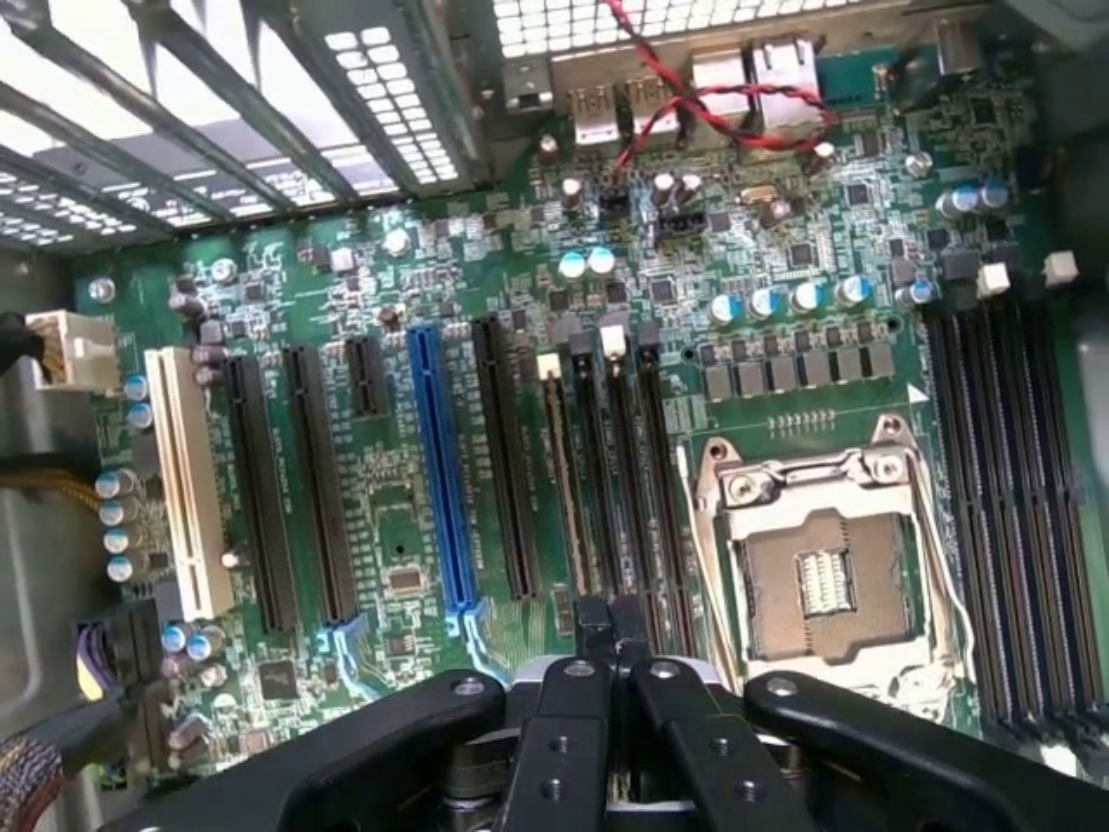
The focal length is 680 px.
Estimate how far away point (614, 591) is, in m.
0.219
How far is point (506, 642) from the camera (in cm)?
22.3
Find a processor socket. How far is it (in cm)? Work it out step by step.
Position in the image: (823, 583)
Opposite edges: (720, 591), (944, 563)
Span in the image = √((944 − 720)² + (591 − 563)²) = 226 px
True span ≈ 7.3 cm
Distance from the camera = focal length × true span / span in the image = 680 × 7.3 / 226 = 22.0 cm
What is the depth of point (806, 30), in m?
0.188
